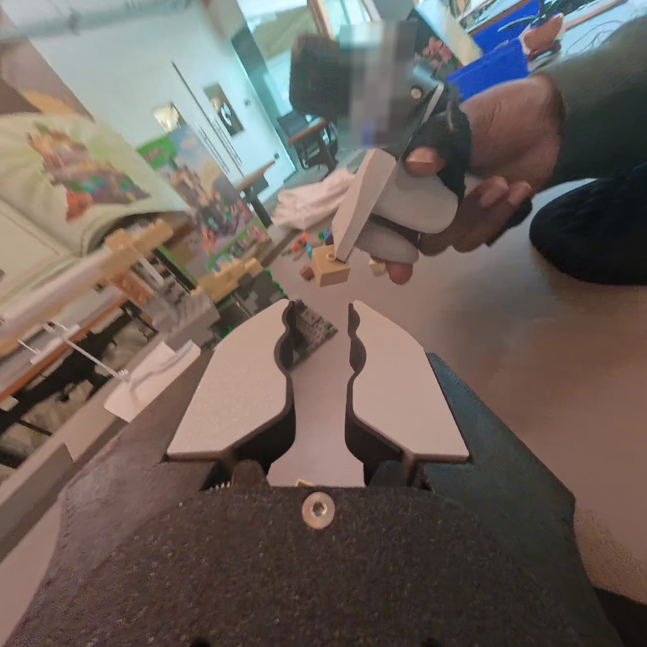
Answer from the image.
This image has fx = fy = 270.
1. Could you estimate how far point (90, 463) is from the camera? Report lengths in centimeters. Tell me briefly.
The depth of point (90, 463) is 32.6 centimetres.
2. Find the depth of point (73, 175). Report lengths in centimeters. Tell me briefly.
Looking through the camera, point (73, 175) is about 33.0 centimetres away.
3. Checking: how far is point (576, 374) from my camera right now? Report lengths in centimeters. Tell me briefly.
The depth of point (576, 374) is 15.6 centimetres.
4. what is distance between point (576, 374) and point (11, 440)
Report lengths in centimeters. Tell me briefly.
In the real scene, point (576, 374) and point (11, 440) are separated by 276.4 centimetres, point to point.
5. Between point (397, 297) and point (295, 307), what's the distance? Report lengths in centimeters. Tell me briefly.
The Euclidean distance from point (397, 297) to point (295, 307) measures 13.2 centimetres.
